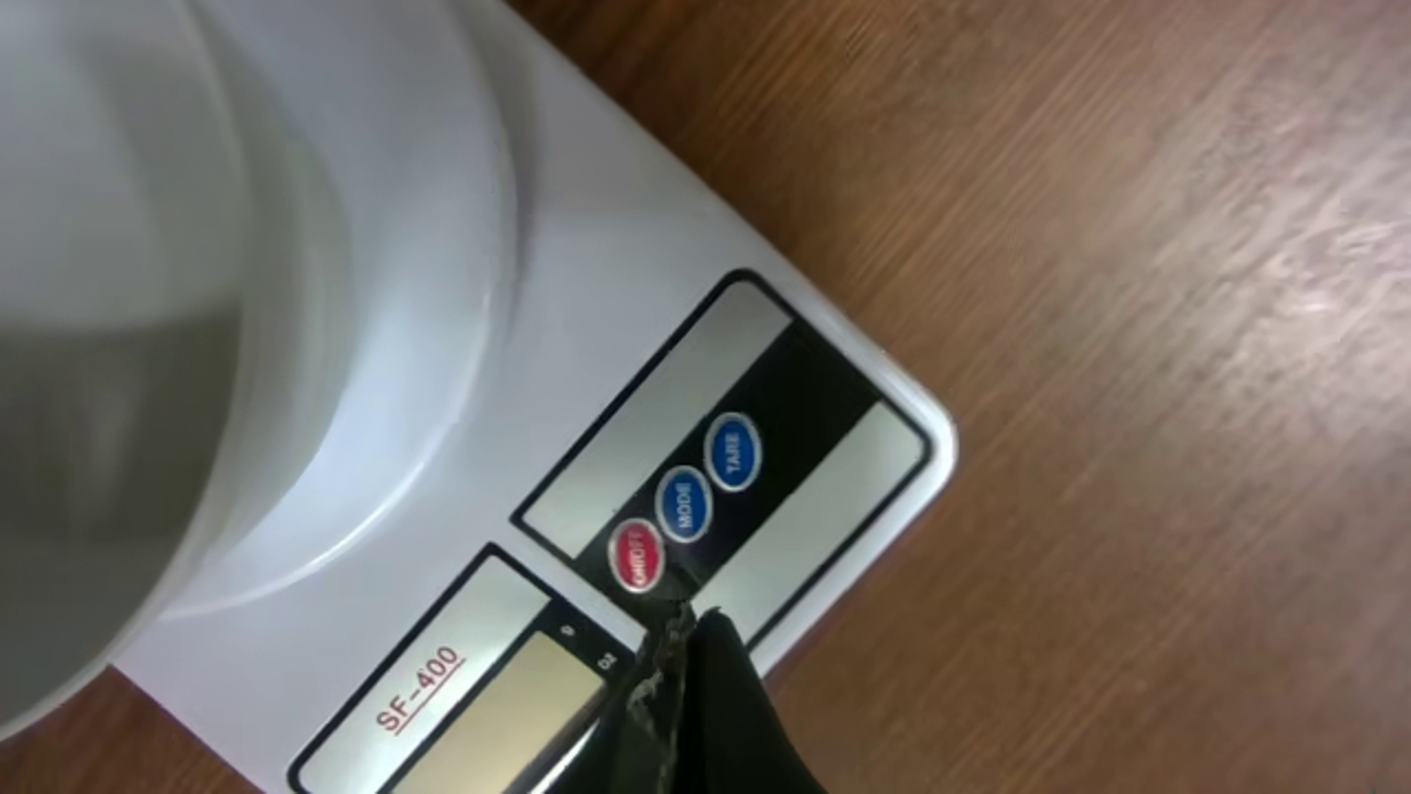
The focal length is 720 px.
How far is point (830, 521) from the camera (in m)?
0.146
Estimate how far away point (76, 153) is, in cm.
11.8
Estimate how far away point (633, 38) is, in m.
0.155
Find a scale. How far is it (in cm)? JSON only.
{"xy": [688, 448], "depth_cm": 14.1}
